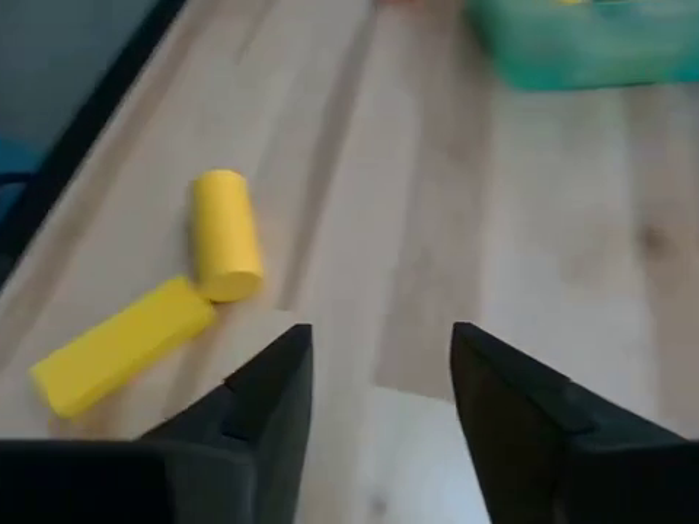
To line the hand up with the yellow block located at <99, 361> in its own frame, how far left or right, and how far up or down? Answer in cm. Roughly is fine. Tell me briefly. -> Move 11 cm to the left and 5 cm down.
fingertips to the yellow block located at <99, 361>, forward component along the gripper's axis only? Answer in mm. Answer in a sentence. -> The forward offset of the yellow block located at <99, 361> from the gripper's fingertips along the gripper's axis is 75 mm.
